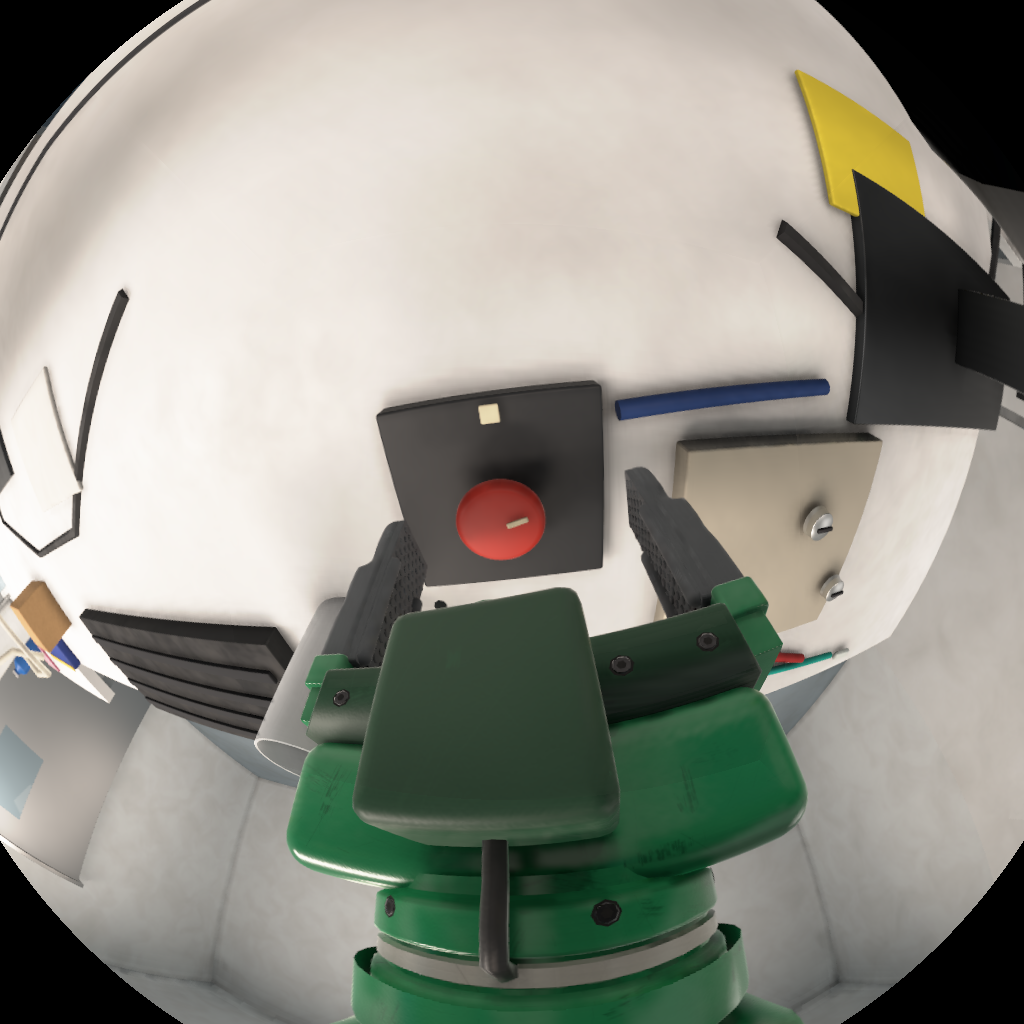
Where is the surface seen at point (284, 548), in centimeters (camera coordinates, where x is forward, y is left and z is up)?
(24.0, 17.2, -2.8)

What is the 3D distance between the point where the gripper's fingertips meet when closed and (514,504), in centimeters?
2.1

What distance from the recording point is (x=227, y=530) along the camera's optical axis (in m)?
0.231

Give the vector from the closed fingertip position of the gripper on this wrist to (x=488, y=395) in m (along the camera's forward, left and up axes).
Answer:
(0.021, 0.015, 0.063)

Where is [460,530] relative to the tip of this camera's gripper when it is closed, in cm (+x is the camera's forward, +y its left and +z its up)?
(2.7, 2.9, -0.5)

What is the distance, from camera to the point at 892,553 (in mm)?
269

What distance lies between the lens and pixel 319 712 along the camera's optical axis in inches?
2.61

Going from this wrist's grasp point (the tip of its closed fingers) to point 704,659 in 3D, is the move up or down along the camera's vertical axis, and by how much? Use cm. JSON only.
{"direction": "down", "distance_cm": 2.3}

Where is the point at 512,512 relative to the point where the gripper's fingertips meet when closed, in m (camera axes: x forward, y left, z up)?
(0.021, 0.003, 0.004)

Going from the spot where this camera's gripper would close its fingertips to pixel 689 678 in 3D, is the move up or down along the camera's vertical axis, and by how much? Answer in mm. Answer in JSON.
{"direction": "down", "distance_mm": 26}

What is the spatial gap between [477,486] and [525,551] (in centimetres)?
4.3

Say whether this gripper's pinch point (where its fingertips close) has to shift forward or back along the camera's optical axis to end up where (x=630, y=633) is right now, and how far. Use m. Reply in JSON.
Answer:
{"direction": "back", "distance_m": 0.090}

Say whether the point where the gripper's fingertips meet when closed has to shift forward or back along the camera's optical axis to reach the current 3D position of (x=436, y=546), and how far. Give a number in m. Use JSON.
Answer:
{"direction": "forward", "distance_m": 0.065}

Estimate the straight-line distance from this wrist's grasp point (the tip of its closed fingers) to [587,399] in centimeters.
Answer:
7.4

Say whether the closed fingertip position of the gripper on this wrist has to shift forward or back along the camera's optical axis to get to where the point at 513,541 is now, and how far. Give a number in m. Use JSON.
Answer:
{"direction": "forward", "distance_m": 0.030}

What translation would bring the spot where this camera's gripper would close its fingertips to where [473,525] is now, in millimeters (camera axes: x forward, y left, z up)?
(25, 22, -3)

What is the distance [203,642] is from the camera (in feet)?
0.884

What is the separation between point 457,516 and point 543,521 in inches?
1.70

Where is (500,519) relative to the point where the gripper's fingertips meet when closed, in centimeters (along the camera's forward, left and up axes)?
(2.3, 0.9, 0.0)

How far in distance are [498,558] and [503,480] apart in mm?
43
